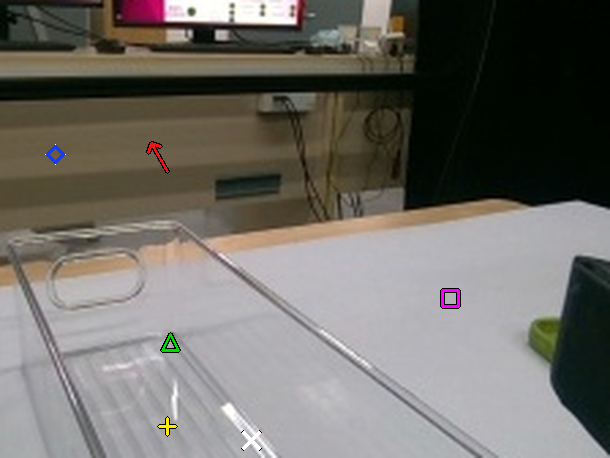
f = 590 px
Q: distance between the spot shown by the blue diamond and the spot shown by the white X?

129.7cm.

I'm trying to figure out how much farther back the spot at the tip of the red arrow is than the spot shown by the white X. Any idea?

124.7cm.

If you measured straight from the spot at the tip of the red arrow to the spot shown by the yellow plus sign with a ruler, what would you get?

133.1cm.

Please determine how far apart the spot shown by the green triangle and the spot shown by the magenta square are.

21.5cm.

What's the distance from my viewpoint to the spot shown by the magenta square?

45.4cm.

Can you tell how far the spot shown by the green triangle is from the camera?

34.8cm.

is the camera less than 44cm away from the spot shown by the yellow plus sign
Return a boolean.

True

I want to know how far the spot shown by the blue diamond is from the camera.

139.1cm.

